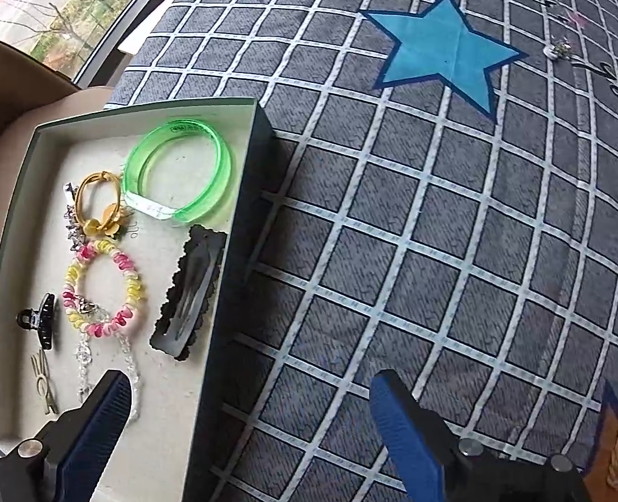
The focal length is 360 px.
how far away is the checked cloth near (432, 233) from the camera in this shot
The checked cloth near (432, 233) sits about 201 millimetres away.
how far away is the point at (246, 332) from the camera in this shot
The point at (246, 332) sits about 205 millimetres away.
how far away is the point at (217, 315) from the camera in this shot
The point at (217, 315) sits about 174 millimetres away.
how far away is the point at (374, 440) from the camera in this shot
The point at (374, 440) sits about 180 millimetres away.
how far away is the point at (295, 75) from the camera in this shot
The point at (295, 75) sits about 237 millimetres away.
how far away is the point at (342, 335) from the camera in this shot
The point at (342, 335) sits about 196 millimetres away.
